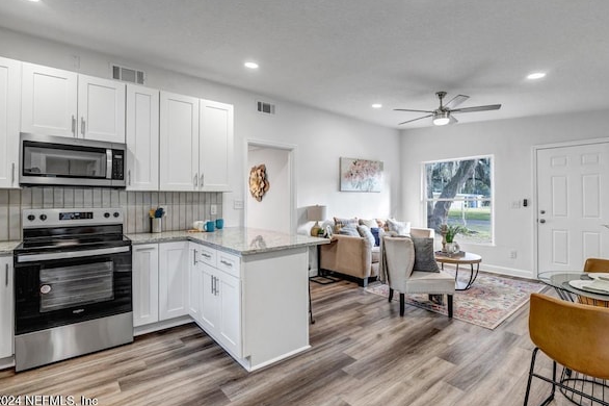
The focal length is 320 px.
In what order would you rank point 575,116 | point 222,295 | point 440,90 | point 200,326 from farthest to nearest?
point 575,116, point 440,90, point 200,326, point 222,295

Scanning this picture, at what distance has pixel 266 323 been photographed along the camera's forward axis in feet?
8.17

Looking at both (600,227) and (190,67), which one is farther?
(600,227)

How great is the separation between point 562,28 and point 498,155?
3.41m

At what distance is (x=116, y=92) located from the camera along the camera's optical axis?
304 centimetres

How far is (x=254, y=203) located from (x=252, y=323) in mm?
3748

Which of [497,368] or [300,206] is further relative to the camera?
[300,206]

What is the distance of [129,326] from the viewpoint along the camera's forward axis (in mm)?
2872

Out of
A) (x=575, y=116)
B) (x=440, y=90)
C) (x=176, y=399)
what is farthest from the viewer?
(x=575, y=116)

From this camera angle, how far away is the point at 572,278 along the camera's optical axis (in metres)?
2.25

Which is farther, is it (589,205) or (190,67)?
(589,205)

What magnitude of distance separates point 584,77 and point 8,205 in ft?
19.6

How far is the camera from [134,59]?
134 inches

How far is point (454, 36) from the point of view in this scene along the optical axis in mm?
2727

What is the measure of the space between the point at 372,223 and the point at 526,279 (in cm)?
265

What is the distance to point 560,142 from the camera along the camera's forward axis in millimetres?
4973

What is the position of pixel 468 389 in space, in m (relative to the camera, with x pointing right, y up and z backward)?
(1.13, -1.29, -2.17)

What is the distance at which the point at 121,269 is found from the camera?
280 centimetres

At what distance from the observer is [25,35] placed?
116 inches

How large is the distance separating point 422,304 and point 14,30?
16.3 ft

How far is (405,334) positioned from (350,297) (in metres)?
1.17

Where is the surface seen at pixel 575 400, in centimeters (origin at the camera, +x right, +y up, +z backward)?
(177, -129, -204)

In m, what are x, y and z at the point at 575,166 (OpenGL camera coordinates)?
(4.27, 0.58, -4.86)
